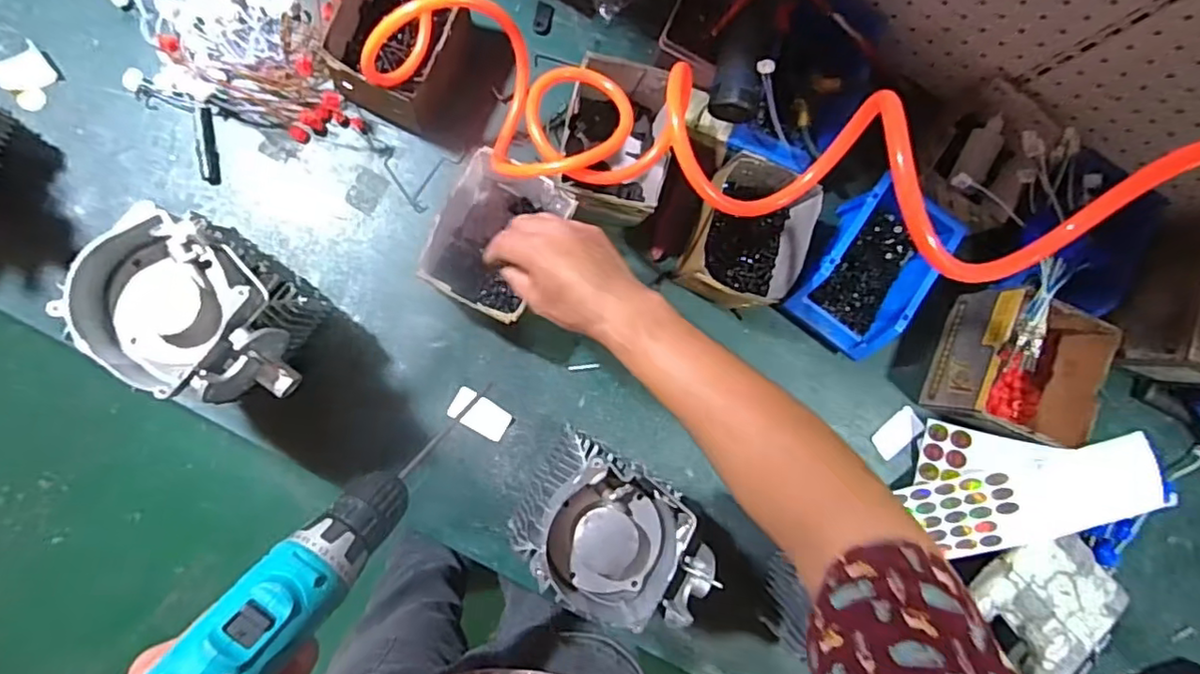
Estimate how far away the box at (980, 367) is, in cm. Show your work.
Opposite edges: (939, 337), (1101, 390)
True size ≈ 20.0 cm
Apparent size = sqrt((1101 - 939)^2 + (390 - 337)^2) = 170 px
Focal length ≈ 620 px
Distance from the camera = focal length * true size / apparent size = 620 * 20.0 / 170 = 72.9 cm
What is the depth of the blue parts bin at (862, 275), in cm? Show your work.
Opposite edges: (930, 201), (834, 350)
True size ≈ 20.4 cm
Apparent size = sqrt((930 - 834)^2 + (350 - 201)^2) = 177 px
Distance from the camera = focal length * true size / apparent size = 620 * 20.4 / 177 = 71.5 cm
